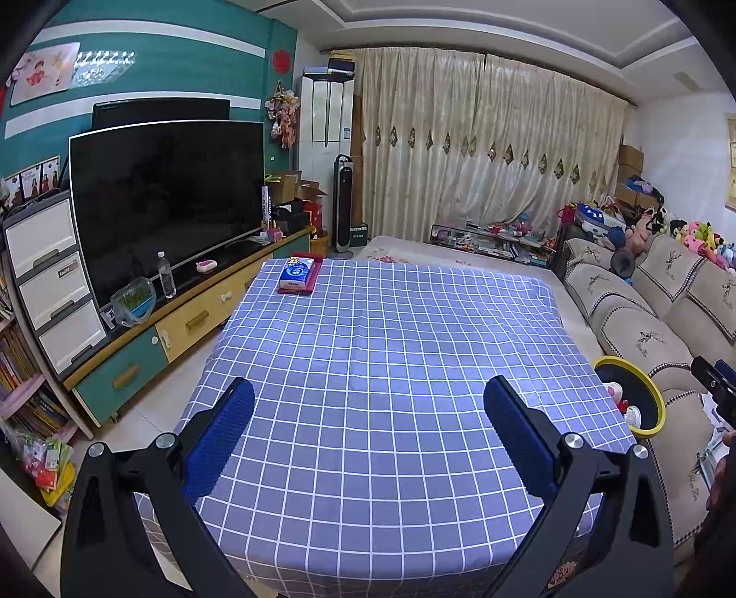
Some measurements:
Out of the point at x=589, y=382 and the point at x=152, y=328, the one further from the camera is the point at x=152, y=328.
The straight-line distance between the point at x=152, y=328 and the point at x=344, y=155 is 6.7 feet.
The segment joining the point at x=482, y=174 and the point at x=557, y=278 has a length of 4.1 feet.
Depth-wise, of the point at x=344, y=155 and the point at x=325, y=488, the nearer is the point at x=325, y=488.
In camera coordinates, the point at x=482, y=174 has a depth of 8.1 feet.
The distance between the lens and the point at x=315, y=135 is 7.2 feet.
